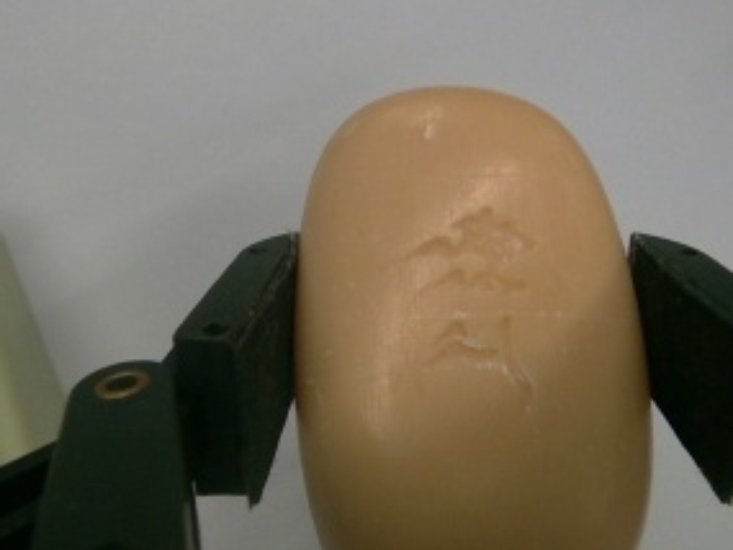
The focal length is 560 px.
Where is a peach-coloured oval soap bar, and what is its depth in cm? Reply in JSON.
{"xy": [471, 384], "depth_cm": 7.4}
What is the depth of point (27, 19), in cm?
23.2
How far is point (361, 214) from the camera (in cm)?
8.5
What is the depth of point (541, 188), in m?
0.086
